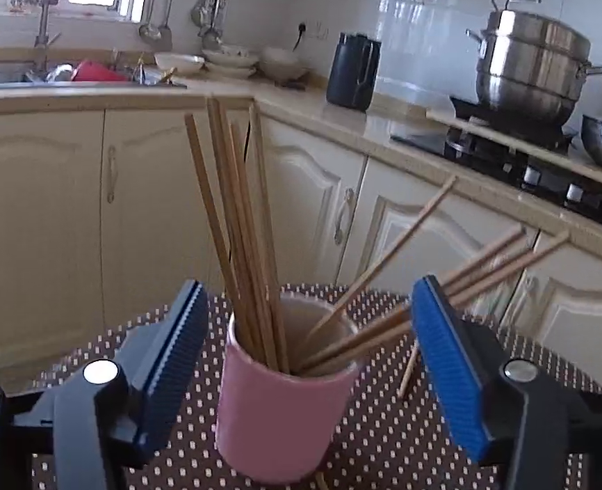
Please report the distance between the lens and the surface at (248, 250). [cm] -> approximately 25.0 cm
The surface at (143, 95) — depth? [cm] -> approximately 88.4 cm
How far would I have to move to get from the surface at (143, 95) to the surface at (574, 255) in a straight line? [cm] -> approximately 95.4 cm
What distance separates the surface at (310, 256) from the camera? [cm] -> approximately 110.6 cm
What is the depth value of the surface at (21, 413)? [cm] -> approximately 7.0 cm
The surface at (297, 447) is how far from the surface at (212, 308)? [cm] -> approximately 21.3 cm
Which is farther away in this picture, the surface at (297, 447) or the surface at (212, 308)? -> the surface at (212, 308)
